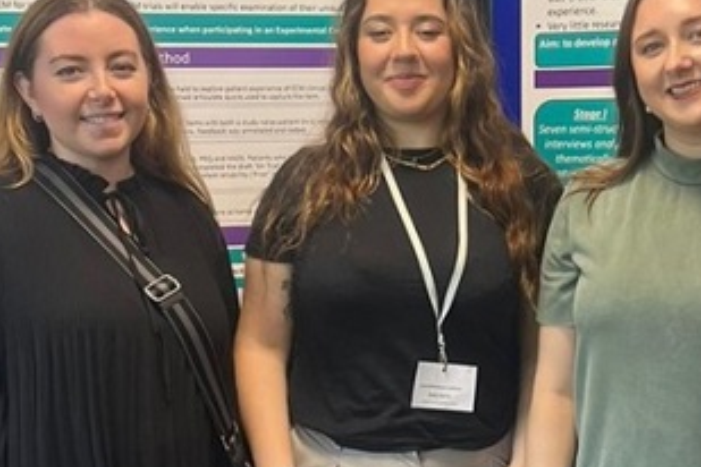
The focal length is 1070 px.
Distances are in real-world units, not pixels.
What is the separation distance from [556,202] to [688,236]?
34 centimetres

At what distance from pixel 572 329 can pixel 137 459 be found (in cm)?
69

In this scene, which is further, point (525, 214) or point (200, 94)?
point (200, 94)

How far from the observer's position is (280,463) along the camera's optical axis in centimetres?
181

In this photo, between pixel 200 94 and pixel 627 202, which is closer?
pixel 627 202

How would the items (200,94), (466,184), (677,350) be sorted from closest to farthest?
(677,350), (466,184), (200,94)

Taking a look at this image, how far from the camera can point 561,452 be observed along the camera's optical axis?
170 cm

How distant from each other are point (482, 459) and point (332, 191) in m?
0.51

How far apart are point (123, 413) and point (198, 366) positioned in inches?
5.6

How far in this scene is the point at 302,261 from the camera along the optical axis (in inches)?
70.5

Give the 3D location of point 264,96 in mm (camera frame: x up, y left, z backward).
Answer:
(278, 170, -2209)

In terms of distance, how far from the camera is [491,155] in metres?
1.82

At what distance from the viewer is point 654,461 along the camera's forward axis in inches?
60.7

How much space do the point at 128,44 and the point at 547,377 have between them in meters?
0.84

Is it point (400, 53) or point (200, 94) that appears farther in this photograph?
point (200, 94)

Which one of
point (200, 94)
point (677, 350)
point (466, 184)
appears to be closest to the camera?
point (677, 350)

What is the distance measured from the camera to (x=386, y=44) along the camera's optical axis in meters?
1.76

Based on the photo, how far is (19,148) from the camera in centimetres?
172

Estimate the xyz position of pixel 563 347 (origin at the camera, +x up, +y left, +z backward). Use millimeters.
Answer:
(-182, -337, -1678)

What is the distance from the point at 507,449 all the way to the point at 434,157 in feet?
1.69

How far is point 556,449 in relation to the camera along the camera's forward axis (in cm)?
170

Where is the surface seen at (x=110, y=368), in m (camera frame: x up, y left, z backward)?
(-0.20, 0.34, -1.63)

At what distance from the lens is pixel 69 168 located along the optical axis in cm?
172
